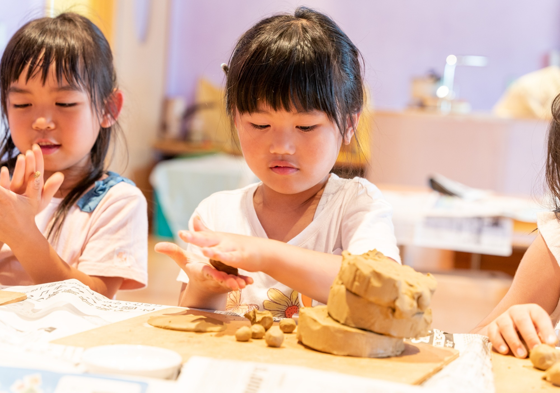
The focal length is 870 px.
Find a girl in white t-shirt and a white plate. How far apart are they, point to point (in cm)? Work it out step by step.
Girl in white t-shirt: at (293, 172), depth ≈ 105.0 cm
White plate: at (132, 361), depth ≈ 79.3 cm
Difference in the image plane ≈ 23.3 cm
Depth difference = 105.0 - 79.3 = 25.7 cm
Total distance = √(difference in the image plane² + depth difference²) = √(23.3² + 25.7²) = 34.7 cm
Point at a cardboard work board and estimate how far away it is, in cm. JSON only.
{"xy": [259, 349], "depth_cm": 85.1}
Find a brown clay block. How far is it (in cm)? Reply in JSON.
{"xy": [343, 337], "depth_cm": 84.0}
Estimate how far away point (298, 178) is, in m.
1.06
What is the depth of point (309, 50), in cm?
104.0
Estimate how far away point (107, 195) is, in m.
1.29
